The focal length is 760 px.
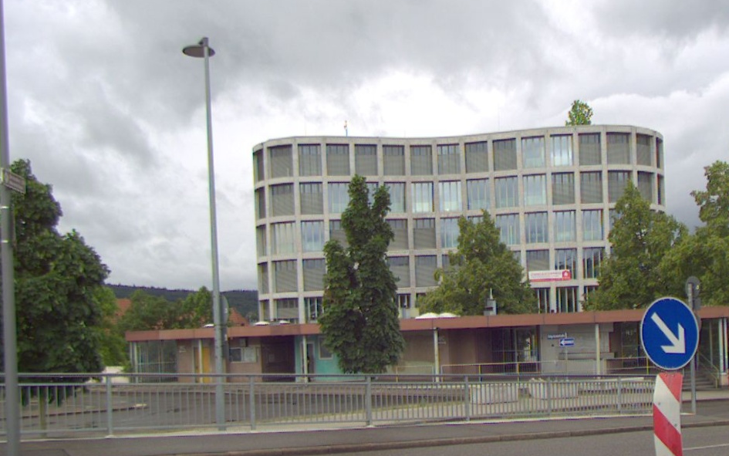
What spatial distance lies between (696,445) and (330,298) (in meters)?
7.62

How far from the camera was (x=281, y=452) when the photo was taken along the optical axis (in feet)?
36.6

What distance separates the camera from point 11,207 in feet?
42.7

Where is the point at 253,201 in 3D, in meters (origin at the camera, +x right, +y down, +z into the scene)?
(-11.24, -2.46, 79.44)

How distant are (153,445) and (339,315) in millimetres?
5558

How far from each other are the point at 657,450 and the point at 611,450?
17.1 feet

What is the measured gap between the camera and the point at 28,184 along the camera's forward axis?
13.2 meters

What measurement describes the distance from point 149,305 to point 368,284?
6824 centimetres

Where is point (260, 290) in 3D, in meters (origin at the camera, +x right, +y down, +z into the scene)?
(-10.36, 6.13, 76.90)

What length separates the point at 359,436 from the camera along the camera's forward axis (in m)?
12.4

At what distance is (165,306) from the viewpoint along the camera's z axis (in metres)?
80.8

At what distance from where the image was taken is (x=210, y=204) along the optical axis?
50.5ft

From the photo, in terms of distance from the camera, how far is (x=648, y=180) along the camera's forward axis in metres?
77.0

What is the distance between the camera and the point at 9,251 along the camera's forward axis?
12.9m

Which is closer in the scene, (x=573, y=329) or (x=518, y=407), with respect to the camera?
(x=518, y=407)

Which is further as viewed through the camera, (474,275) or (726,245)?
(474,275)

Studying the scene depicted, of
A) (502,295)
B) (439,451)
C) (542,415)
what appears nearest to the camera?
(439,451)

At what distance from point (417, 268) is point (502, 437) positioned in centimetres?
6319

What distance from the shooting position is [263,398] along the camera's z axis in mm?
13858

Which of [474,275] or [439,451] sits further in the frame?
[474,275]

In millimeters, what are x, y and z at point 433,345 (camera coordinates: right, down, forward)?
(3262, 5222, 34836)

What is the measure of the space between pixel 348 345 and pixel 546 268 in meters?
61.3

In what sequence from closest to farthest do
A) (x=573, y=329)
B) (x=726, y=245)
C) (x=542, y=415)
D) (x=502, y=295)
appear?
(x=542, y=415) → (x=573, y=329) → (x=726, y=245) → (x=502, y=295)
